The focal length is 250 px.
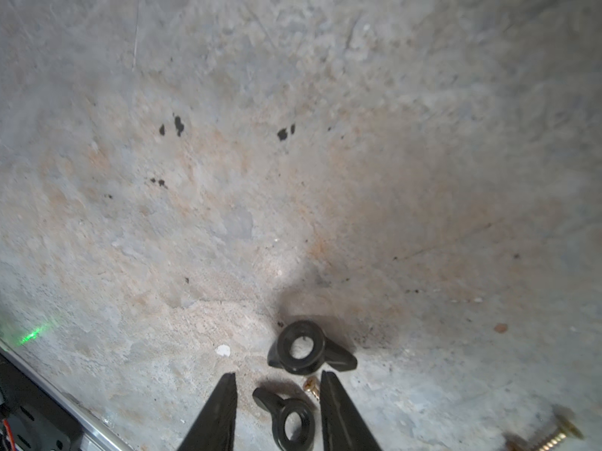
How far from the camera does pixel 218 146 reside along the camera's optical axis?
10.4cm

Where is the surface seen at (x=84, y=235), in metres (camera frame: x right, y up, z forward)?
(-0.124, -0.005, 0.134)

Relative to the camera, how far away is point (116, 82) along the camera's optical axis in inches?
4.30

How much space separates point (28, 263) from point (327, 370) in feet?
0.663

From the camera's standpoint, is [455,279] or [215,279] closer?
[455,279]

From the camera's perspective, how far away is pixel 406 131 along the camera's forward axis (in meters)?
0.089

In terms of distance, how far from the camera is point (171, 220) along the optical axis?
117mm

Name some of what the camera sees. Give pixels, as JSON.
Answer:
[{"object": "brass threaded screw", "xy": [549, 439]}]

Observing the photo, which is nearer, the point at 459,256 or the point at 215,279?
the point at 459,256

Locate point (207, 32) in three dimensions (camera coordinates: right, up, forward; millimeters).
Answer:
(-35, 67, 96)

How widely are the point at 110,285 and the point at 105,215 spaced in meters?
0.040

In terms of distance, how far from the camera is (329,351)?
103 millimetres

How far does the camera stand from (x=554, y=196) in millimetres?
84

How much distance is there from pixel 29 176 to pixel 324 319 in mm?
182

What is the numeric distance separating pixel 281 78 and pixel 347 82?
0.077 ft

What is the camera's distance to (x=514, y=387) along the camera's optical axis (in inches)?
3.81

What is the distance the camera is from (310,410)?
0.118 m
